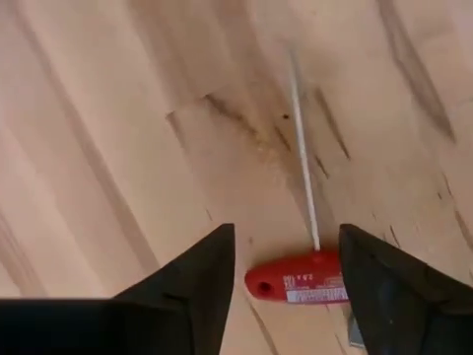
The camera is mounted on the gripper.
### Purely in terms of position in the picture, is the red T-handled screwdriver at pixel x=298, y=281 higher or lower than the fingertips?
Lower.

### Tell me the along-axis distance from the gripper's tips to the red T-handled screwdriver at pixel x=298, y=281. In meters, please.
Approx. 0.033 m.

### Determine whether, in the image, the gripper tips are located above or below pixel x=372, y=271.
Above.

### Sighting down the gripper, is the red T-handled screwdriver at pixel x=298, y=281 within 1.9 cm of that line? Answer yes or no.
No.

